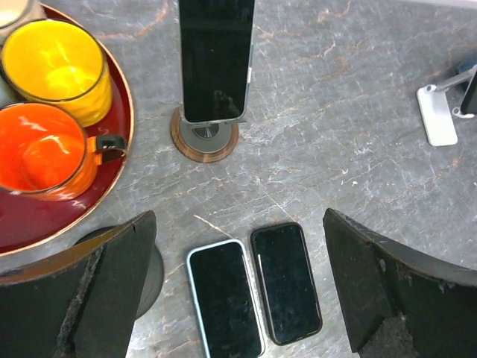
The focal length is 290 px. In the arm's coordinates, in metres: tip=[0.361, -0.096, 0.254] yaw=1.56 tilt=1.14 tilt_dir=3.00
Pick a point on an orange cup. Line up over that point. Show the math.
Orange cup: at (50, 160)
Spot straight below the gripper: (189, 238)
Offset right in the picture ≈ -0.163 m
Offset up in the picture ≈ 0.084 m
Picture right, in the arm's axes = (cos(yaw), sin(yaw)) = (cos(1.56), sin(1.56)) = (0.011, 1.000)
Picture up, in the arm's axes = (-sin(yaw), cos(yaw)) = (-1.000, 0.011)
Move = offset right · picture right + offset up · picture up = -0.163 · (0.011, 1.000) + 0.084 · (-1.000, 0.011) = (-0.086, -0.162) m
Goal = tip + move = (0.361, -0.096) + (-0.086, -0.162) = (0.275, -0.258) m
Distance to move = √((-0.086)² + (-0.162)²) = 0.183 m
Lined up already (within 0.02 m)? 0.183 ≥ 0.02, so no
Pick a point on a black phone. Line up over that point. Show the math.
Black phone: at (279, 246)
Spot straight below the gripper: (189, 238)
Offset right in the picture ≈ 0.118 m
Offset up in the picture ≈ -0.010 m
Picture right, in the arm's axes = (cos(yaw), sin(yaw)) = (cos(1.56), sin(1.56)) = (0.011, 1.000)
Picture up, in the arm's axes = (-sin(yaw), cos(yaw)) = (-1.000, 0.011)
Move = offset right · picture right + offset up · picture up = 0.118 · (0.011, 1.000) + (-0.010) · (-1.000, 0.011) = (0.011, 0.118) m
Goal = tip + move = (0.361, -0.096) + (0.011, 0.118) = (0.372, 0.022) m
Distance to move = √(0.011² + 0.118²) = 0.119 m
Lined up already (within 0.02 m)? 0.119 ≥ 0.02, so no
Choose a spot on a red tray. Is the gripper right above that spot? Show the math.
Red tray: at (30, 221)
Spot straight below the gripper: (189, 238)
Offset right in the picture ≈ -0.176 m
Offset up in the picture ≈ 0.016 m
Picture right, in the arm's axes = (cos(yaw), sin(yaw)) = (cos(1.56), sin(1.56)) = (0.011, 1.000)
Picture up, in the arm's axes = (-sin(yaw), cos(yaw)) = (-1.000, 0.011)
Move = offset right · picture right + offset up · picture up = -0.176 · (0.011, 1.000) + 0.016 · (-1.000, 0.011) = (-0.018, -0.176) m
Goal = tip + move = (0.361, -0.096) + (-0.018, -0.176) = (0.343, -0.272) m
Distance to move = √((-0.018)² + (-0.176)²) = 0.177 m
Lined up (within 0.02 m)? 0.177 ≥ 0.02, so no
